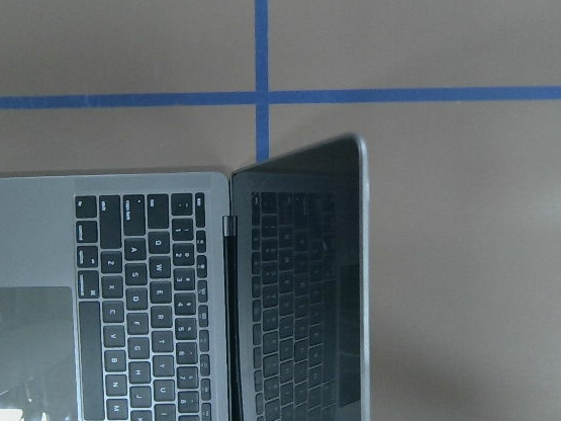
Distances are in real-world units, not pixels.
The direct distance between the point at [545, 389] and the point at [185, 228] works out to 0.304 m.
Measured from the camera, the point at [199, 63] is 0.367 m away.
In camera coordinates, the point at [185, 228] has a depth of 0.365 m.
